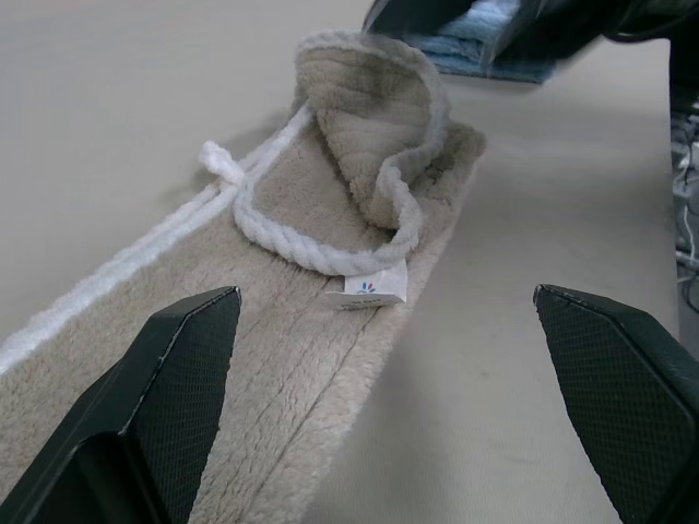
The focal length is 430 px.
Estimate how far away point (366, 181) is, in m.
0.192
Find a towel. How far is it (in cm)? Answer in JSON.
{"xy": [464, 48], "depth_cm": 35.3}
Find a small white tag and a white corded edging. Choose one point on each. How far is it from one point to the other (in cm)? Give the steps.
Small white tag: at (382, 288), depth ≈ 15.7 cm
White corded edging: at (273, 235), depth ≈ 16.9 cm
Difference in the image plane ≈ 4.6 cm
Depth difference = 16.9 - 15.7 = 1.2 cm
Distance = √(difference in the image plane² + depth difference²) = √(4.6² + 1.2²) = 4.8 cm
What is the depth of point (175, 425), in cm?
6.7
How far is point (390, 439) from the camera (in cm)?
12.7
